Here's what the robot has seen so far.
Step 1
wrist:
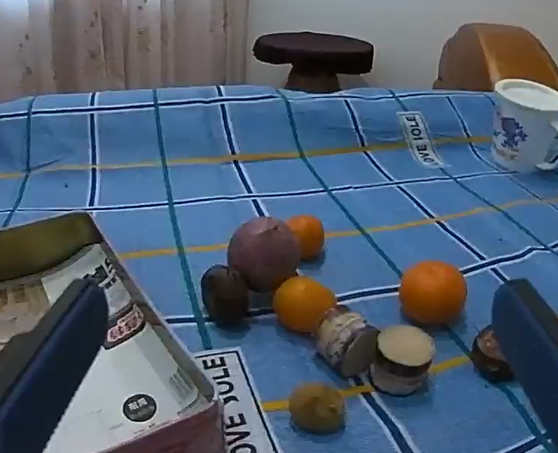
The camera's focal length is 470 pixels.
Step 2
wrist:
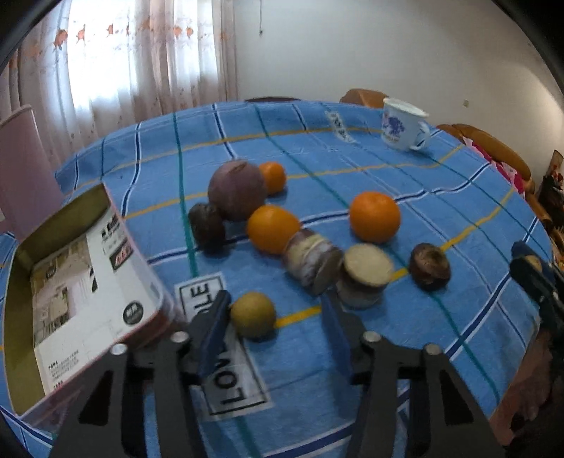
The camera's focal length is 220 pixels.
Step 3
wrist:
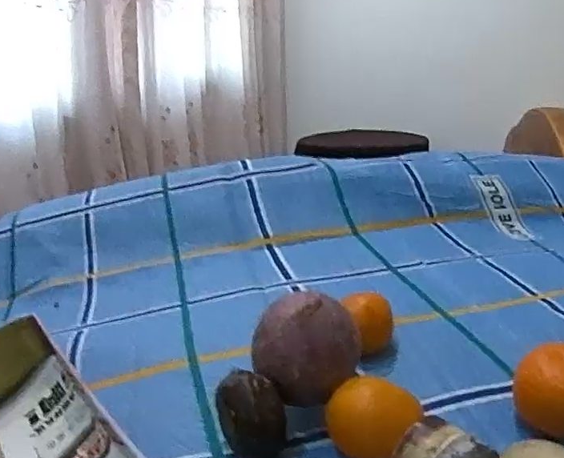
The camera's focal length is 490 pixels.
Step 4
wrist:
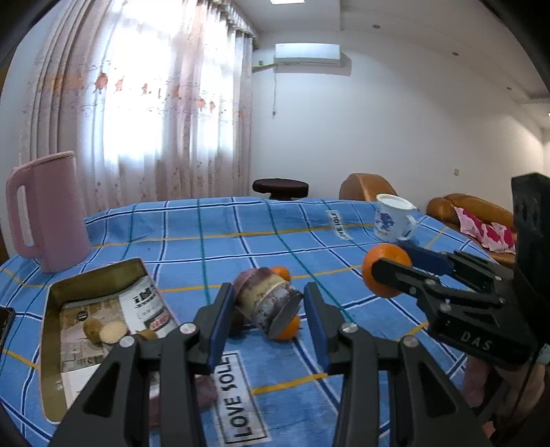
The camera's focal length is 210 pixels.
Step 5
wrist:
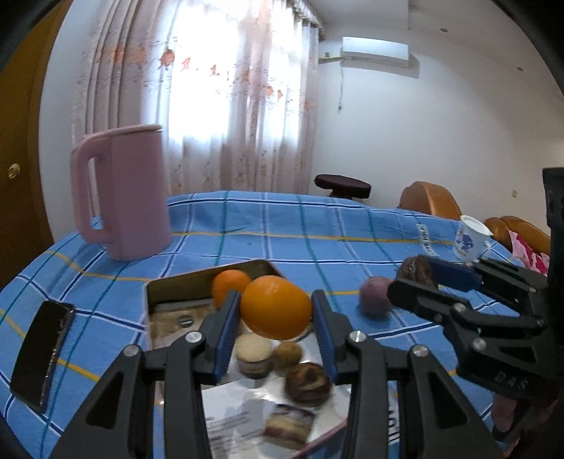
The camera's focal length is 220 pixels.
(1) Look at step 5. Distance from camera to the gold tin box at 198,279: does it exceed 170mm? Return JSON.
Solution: {"estimate": true}
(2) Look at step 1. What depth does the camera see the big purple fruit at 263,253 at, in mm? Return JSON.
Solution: {"estimate_mm": 298}
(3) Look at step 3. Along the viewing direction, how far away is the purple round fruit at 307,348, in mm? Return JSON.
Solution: {"estimate_mm": 194}
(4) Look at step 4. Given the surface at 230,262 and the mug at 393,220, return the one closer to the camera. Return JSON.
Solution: {"estimate": "surface at 230,262"}
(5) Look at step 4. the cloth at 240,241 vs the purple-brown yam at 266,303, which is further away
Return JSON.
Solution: {"estimate": "cloth"}
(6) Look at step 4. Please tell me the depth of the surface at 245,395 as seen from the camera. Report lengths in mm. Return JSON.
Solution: {"estimate_mm": 135}
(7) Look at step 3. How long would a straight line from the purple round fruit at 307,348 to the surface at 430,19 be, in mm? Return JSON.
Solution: {"estimate_mm": 2536}
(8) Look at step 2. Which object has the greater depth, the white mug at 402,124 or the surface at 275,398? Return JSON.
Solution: {"estimate": "white mug at 402,124"}
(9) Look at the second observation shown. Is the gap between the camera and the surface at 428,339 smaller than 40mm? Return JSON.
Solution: {"estimate": false}
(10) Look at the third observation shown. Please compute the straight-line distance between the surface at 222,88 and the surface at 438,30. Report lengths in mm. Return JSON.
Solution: {"estimate_mm": 1124}
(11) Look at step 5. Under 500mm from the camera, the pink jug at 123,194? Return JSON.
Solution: {"estimate": true}
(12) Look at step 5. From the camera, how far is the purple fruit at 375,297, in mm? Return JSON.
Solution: {"estimate_mm": 225}
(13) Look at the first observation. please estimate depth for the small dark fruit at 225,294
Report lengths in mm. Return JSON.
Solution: {"estimate_mm": 288}
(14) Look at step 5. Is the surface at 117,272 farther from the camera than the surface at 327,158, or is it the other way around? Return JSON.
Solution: {"estimate": "surface at 327,158"}
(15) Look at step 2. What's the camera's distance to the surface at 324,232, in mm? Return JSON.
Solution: {"estimate_mm": 181}
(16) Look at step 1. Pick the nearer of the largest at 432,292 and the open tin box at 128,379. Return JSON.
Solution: {"estimate": "open tin box"}
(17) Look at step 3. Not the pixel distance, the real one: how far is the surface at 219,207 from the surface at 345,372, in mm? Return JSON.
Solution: {"estimate_mm": 273}
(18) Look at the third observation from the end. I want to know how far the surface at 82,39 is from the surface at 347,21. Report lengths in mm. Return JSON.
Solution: {"estimate_mm": 1577}
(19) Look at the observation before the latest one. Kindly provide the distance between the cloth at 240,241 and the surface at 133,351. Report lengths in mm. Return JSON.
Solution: {"estimate_mm": 352}
